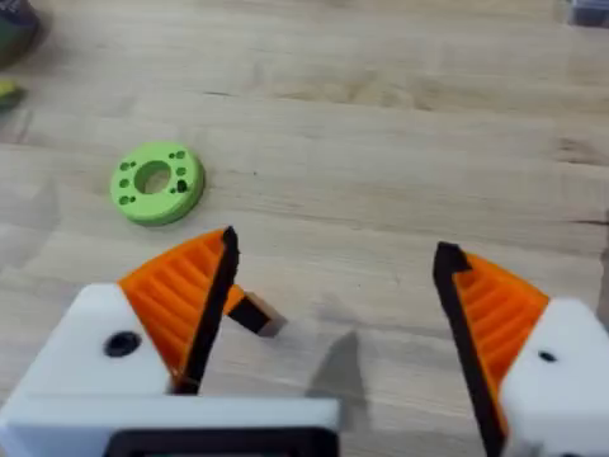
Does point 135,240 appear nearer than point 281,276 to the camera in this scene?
No

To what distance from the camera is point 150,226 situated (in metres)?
0.462

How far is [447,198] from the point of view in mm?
423

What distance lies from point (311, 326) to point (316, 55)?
11.80 inches

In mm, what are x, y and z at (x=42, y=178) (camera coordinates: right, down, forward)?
(-276, -53, 506)

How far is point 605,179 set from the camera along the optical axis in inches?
15.91

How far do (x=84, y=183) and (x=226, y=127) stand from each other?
158mm

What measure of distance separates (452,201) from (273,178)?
0.173 meters

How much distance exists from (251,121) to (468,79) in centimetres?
23.0

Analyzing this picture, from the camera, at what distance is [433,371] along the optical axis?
36.9cm

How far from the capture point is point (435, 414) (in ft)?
1.171

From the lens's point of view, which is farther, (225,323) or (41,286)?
(41,286)

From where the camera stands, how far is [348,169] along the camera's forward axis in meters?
0.451

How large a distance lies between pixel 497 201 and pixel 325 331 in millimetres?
195

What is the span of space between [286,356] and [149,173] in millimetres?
233

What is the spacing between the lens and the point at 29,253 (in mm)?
473

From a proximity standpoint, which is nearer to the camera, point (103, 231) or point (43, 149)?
point (103, 231)

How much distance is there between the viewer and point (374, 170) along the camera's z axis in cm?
44.6

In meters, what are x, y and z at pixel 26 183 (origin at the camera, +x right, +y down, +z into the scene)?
(-0.294, -0.048, 0.507)

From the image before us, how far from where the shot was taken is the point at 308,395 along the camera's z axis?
0.378 meters

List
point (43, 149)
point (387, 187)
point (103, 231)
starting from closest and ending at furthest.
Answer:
point (387, 187), point (103, 231), point (43, 149)

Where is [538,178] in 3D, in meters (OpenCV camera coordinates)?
(0.215, -0.046, 0.415)

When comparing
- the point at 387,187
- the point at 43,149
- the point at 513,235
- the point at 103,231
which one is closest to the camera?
the point at 513,235
